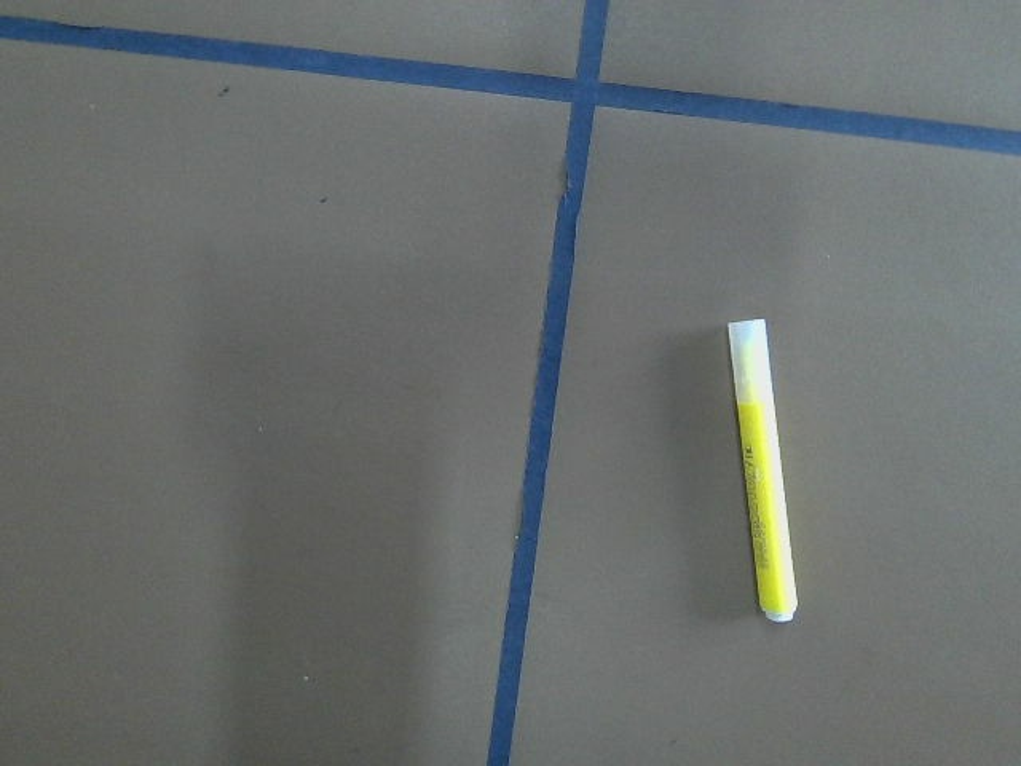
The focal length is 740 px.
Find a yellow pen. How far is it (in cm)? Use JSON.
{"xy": [750, 350], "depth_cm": 32.2}
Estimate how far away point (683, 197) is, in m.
0.33
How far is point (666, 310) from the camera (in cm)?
32.9
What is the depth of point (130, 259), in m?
0.33
